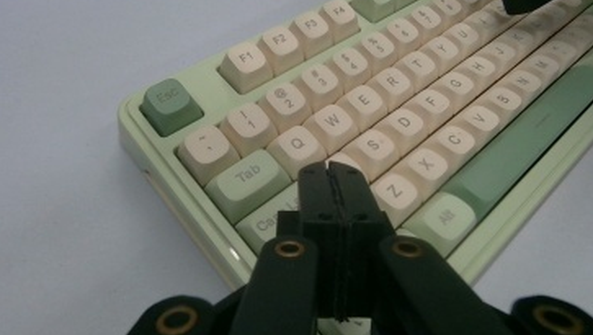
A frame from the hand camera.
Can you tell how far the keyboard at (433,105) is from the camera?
6.1 inches
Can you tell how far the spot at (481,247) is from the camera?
5.0 inches
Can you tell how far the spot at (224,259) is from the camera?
4.7 inches
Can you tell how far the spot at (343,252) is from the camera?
3.0 inches
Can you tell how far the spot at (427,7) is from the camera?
7.4 inches
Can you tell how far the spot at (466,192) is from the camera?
5.2 inches
